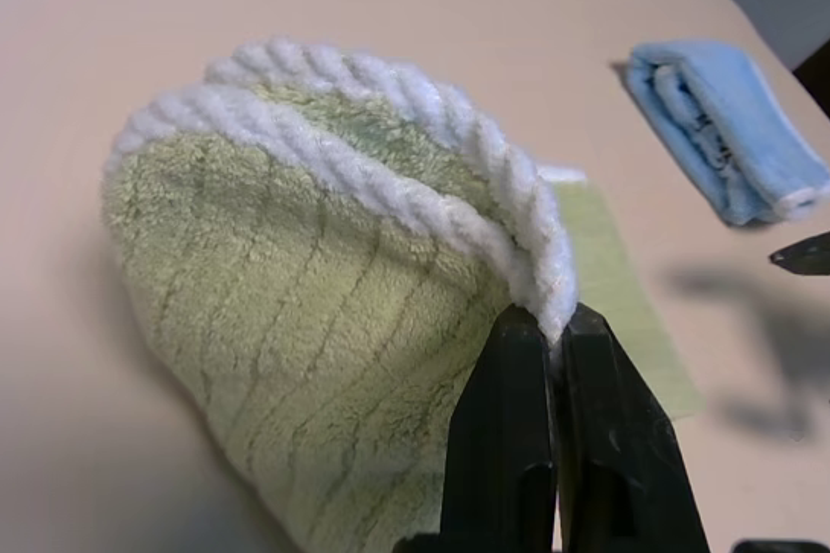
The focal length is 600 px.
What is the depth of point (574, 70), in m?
0.429
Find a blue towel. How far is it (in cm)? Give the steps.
Pixel: (705, 98)
Edge pixels: (667, 42), (790, 218)
Size in pixels = √((790 − 667)² + (218 − 42)²) = 215 px
Actual size ≈ 15.0 cm
Depth = focal length × actual size / size in pixels = 600 × 15.0 / 215 = 41.9 cm
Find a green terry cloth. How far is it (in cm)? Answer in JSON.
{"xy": [326, 227], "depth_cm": 11.9}
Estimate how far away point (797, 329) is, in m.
0.387
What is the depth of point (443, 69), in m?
0.347
